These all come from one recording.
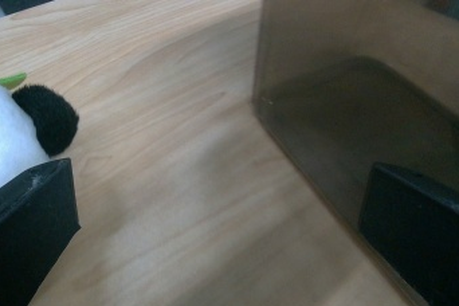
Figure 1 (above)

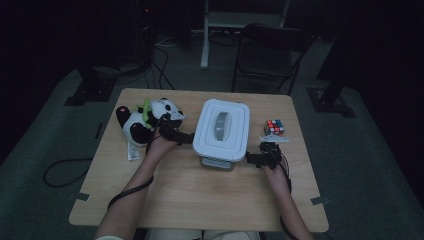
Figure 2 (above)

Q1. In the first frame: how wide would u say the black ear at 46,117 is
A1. 0.016 m

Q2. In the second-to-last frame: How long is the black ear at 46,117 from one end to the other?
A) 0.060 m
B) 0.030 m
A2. B

